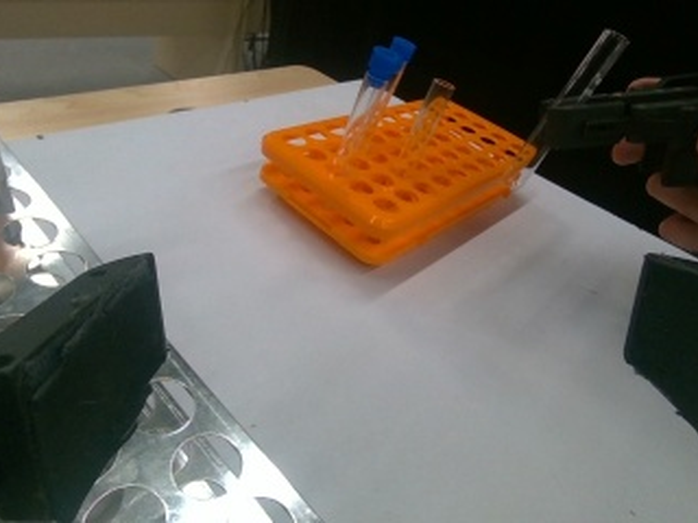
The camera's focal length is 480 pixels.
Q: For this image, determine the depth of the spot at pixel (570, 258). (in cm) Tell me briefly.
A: About 40.1 cm from the camera.
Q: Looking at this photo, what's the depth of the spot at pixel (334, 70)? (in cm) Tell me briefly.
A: That's 145.4 cm.
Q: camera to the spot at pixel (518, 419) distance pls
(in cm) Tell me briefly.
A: Close to 26.2 cm.
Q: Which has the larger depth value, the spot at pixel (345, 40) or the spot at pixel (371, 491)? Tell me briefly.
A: I'd go with the spot at pixel (345, 40).
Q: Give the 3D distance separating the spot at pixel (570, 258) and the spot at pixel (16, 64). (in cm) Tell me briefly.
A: My estimate is 223.1 cm.
